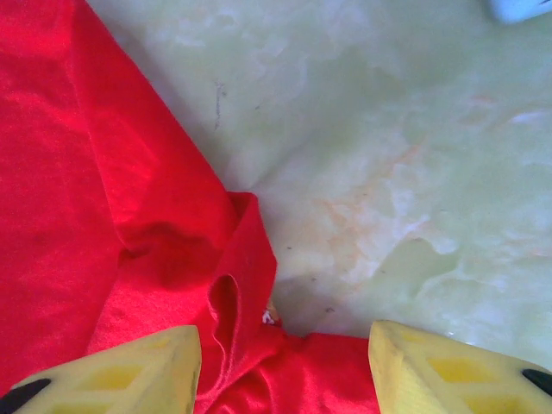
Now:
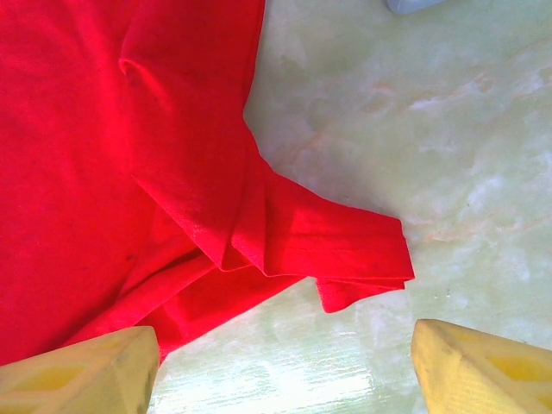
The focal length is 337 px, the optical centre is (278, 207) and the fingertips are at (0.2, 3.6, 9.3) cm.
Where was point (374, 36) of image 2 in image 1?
[474, 47]
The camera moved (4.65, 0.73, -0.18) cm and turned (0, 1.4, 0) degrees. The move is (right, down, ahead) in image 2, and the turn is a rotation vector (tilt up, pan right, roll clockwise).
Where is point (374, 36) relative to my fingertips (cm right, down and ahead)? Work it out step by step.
In image 1: (474, 47)
Lens distortion: small
Without the rotation = (474, 47) rotated by (0, -1.4, 0) degrees = (463, 49)
Disparity in x = 463 - 374 = 89 px
Pixels from centre = 463 - 278 = 185 px
Depth = (focal length · move right - pixels from centre · move ahead) / disparity = (337 · 4.65 - 185 · (-0.18)) / 89 = (1567.05 - (-33.3)) / 89 = 1600.35 / 89 = 18.0 cm
Right of the camera = (x - centre x) · depth / focal length = (374 - 278) · 18.0 / 337 = 5.1 cm
Down from the camera = (y - centre y) · depth / focal length = (36 - 207) · 18.0 / 337 = -9.1 cm
From the fingertips = (right, down, depth) - fingertips = (5.1, -9.1, 18.0) - (0.2, 3.6, 9.3) = (4.9, -12.7, 8.7) cm
Between the fingers? no
